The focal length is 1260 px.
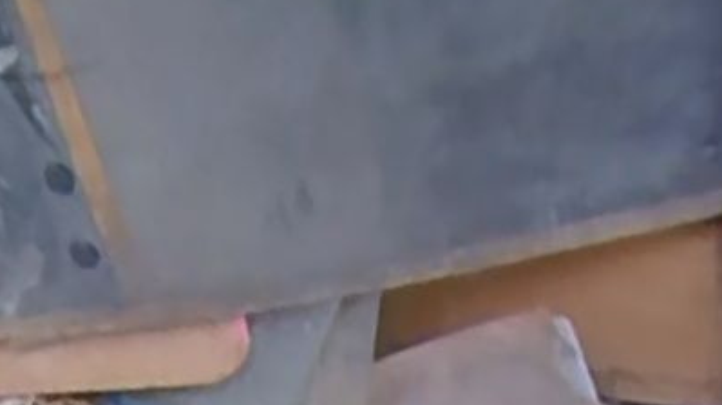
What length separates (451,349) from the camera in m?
0.918

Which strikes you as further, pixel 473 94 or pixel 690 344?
pixel 690 344

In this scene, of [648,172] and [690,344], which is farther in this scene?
[690,344]

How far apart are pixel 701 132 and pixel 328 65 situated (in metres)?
0.256

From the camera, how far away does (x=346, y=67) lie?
87.3cm

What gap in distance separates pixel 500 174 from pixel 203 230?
0.265 meters

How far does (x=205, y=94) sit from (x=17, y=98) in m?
0.143

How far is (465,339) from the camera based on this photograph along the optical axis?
913 millimetres

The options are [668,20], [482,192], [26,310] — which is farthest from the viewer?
[26,310]

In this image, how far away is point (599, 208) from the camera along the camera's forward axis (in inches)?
34.03

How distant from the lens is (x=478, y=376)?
92.4 cm

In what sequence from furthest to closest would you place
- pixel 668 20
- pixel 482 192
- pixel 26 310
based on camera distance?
pixel 26 310 > pixel 482 192 > pixel 668 20

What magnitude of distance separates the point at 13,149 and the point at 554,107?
406 mm

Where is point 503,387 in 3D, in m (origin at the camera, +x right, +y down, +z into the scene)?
(0.106, 0.137, 0.923)

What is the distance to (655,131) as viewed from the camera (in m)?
0.840

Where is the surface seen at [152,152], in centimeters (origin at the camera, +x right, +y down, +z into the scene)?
(-16.0, -3.8, 97.3)

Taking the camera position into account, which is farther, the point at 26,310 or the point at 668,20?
the point at 26,310

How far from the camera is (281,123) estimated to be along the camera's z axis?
2.974 feet

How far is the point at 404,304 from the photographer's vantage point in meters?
0.923

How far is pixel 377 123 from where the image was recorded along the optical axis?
88.8cm

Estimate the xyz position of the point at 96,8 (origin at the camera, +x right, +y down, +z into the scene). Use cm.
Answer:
(-18.6, -13.7, 89.6)

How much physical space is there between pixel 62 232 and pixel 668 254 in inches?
17.86

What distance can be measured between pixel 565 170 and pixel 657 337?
0.550ft
